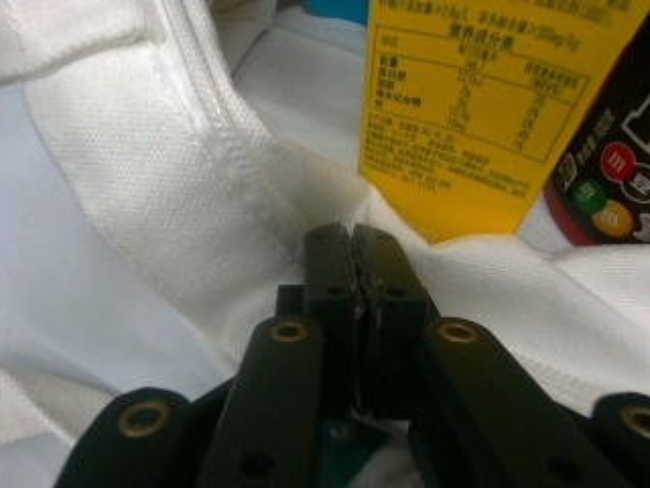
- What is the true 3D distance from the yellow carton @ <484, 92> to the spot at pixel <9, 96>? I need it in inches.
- Approximately 7.0 in.
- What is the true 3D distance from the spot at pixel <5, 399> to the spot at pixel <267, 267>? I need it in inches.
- Approximately 2.5 in.
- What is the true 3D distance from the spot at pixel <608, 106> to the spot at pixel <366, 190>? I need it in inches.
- Approximately 2.3 in.
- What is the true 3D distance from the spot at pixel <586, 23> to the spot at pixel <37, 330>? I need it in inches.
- Approximately 5.4 in.
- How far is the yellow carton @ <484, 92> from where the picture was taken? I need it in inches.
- It's about 3.4 in away.
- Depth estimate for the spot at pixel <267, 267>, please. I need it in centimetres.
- Somewhere near 9.2 cm.
